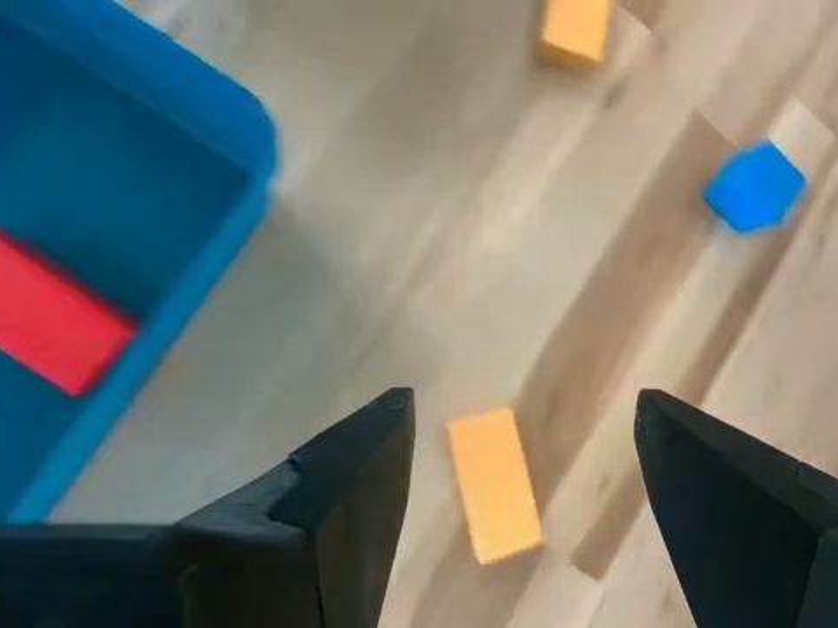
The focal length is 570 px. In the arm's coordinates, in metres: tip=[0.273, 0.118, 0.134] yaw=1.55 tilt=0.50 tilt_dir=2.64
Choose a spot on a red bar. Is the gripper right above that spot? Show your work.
Red bar: at (27, 306)
Where the gripper would land: (428, 391)
Error right in the image ≈ -0.142 m
Error up in the image ≈ 0.031 m
Image right, in the arm's axes = (cos(yaw), sin(yaw)) = (cos(1.55), sin(1.55)) = (0.021, 1.000)
Image up, in the arm's axes = (-sin(yaw), cos(yaw)) = (-1.000, 0.021)
Move = error right × image right + error up × image up = -0.142 × (0.021, 1.000) + 0.031 × (-1.000, 0.021) = (-0.034, -0.141) m
Target = tip + move = (0.273, 0.118) + (-0.034, -0.141) = (0.239, -0.023) m
Length of the move = √((-0.034)² + (-0.141)²) = 0.145 m
Lined up (within 0.02 m)? 0.145 ≥ 0.02, so no
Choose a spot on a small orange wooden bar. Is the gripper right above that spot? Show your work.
Small orange wooden bar: at (494, 484)
Where the gripper would land: (428, 391)
Error right in the image ≈ 0.029 m
Error up in the image ≈ -0.041 m
Image right, in the arm's axes = (cos(yaw), sin(yaw)) = (cos(1.55), sin(1.55)) = (0.021, 1.000)
Image up, in the arm's axes = (-sin(yaw), cos(yaw)) = (-1.000, 0.021)
Move = error right × image right + error up × image up = 0.029 × (0.021, 1.000) + (-0.041) × (-1.000, 0.021) = (0.042, 0.028) m
Target = tip + move = (0.273, 0.118) + (0.042, 0.028) = (0.315, 0.146) m
Length of the move = √(0.042² + 0.028²) = 0.050 m
Lined up (within 0.02 m)? 0.050 ≥ 0.02, so no
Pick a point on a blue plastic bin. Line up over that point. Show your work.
Blue plastic bin: at (79, 262)
Where the gripper would land: (428, 391)
Error right in the image ≈ -0.139 m
Error up in the image ≈ 0.052 m
Image right, in the arm's axes = (cos(yaw), sin(yaw)) = (cos(1.55), sin(1.55)) = (0.021, 1.000)
Image up, in the arm's axes = (-sin(yaw), cos(yaw)) = (-1.000, 0.021)
Move = error right × image right + error up × image up = -0.139 × (0.021, 1.000) + 0.052 × (-1.000, 0.021) = (-0.055, -0.138) m
Target = tip + move = (0.273, 0.118) + (-0.055, -0.138) = (0.218, -0.020) m
Length of the move = √((-0.055)² + (-0.138)²) = 0.149 m
Already lined up (within 0.02 m)? 0.149 ≥ 0.02, so no
